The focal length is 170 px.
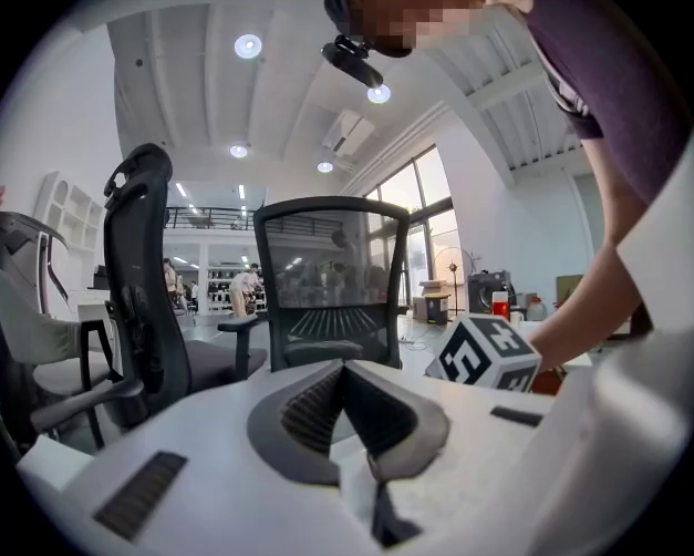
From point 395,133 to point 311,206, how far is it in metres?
5.159

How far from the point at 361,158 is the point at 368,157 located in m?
0.395

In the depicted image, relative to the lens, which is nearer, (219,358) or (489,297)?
(219,358)

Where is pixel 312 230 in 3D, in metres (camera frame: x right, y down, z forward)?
(-0.097, -0.133, 0.456)

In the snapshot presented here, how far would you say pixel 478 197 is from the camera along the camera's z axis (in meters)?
2.560

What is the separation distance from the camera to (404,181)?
4.408 m

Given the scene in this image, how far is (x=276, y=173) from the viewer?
191.49 inches

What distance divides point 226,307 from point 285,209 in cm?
577.2

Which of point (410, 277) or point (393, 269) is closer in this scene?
point (393, 269)

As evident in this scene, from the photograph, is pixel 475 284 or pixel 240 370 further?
pixel 475 284

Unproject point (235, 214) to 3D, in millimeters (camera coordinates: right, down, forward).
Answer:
(-3501, -2004, 4478)

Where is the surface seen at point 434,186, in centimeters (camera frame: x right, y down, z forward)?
(217.5, -227.5, 358.0)

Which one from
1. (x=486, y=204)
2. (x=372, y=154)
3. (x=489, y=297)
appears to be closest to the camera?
(x=489, y=297)

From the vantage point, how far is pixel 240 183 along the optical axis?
172.18 inches

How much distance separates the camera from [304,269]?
0.501m

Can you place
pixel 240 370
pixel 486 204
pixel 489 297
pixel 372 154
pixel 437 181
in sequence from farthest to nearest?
pixel 372 154 → pixel 437 181 → pixel 486 204 → pixel 489 297 → pixel 240 370

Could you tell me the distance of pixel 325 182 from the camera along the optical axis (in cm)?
586.2

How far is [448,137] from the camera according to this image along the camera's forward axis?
2.791 metres

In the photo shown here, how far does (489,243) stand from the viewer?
251.0cm

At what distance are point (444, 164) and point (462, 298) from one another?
3.009 meters

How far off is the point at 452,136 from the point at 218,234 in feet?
21.118

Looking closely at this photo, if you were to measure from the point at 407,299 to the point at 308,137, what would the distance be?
5892 millimetres

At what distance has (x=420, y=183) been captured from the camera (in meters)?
3.920
